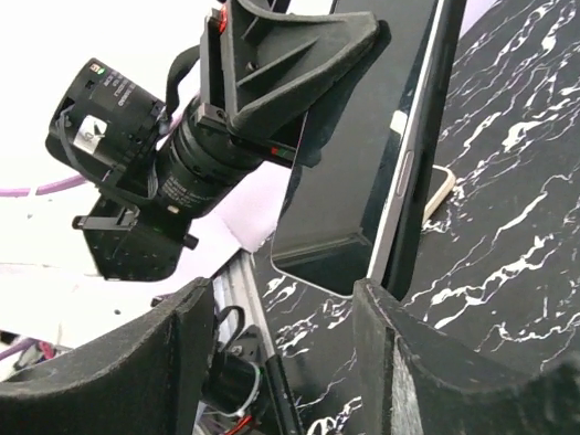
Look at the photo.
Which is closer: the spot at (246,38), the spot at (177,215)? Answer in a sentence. Between the spot at (246,38) and the spot at (177,215), the one that comes first in depth is the spot at (246,38).
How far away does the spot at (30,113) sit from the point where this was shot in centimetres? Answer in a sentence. The camera is separated from the spot at (30,113) by 64.7 centimetres.
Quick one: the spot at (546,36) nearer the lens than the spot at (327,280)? No.
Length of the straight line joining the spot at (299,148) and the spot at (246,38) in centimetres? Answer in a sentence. The distance separating the spot at (299,148) and the spot at (246,38) is roughly 7.5 centimetres.
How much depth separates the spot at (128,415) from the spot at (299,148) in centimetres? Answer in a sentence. The range offset of the spot at (299,148) beyond the spot at (128,415) is 15.4 centimetres.
